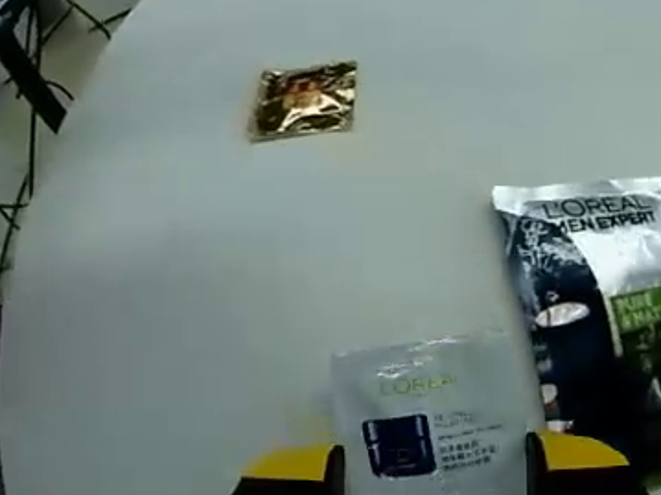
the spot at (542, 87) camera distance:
20 centimeters
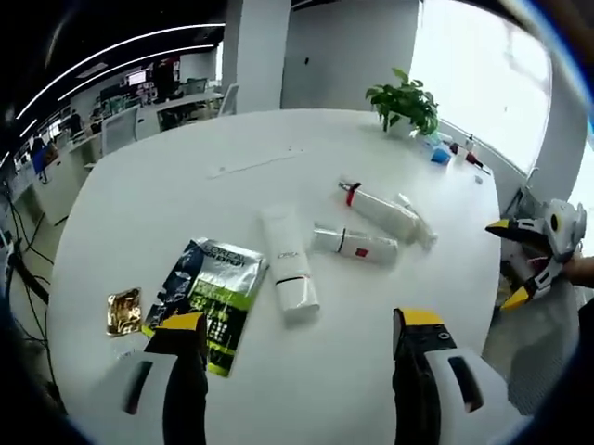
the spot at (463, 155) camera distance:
80 centimeters
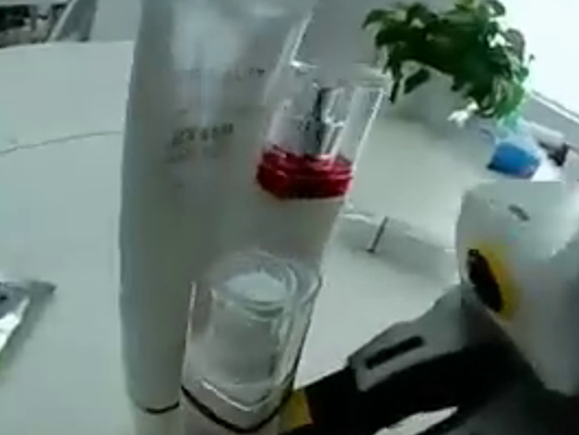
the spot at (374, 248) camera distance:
39 centimeters
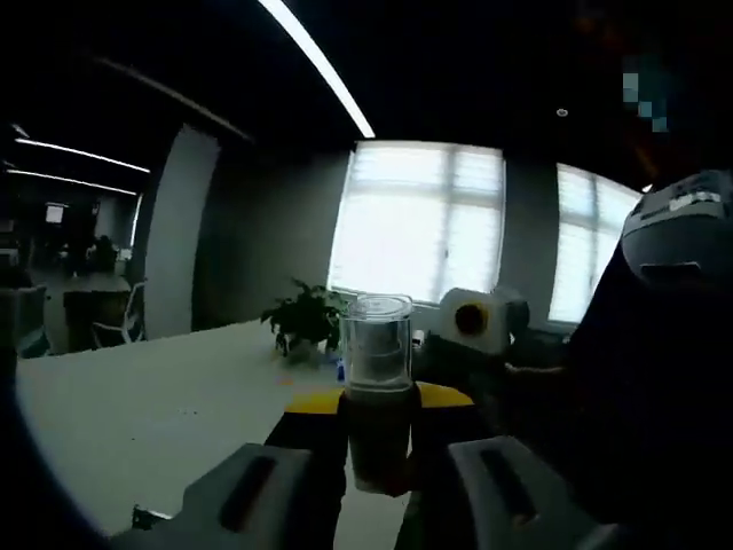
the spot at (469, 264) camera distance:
230 centimeters
